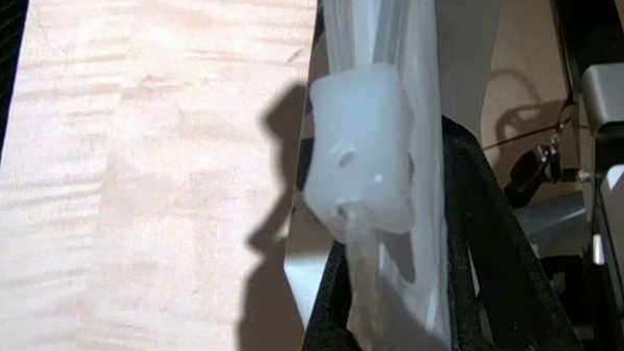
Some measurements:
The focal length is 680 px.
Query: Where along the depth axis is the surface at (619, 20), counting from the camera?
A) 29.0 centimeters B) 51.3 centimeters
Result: B
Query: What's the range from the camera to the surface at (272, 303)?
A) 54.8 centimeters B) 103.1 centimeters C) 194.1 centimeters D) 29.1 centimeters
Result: D
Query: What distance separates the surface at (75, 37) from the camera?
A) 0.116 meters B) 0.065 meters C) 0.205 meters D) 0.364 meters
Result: D
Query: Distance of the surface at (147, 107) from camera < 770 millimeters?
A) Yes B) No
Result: A
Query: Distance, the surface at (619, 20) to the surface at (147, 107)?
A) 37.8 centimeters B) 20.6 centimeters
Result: A
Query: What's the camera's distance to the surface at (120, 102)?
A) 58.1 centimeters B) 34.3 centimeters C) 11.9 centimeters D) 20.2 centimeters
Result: B
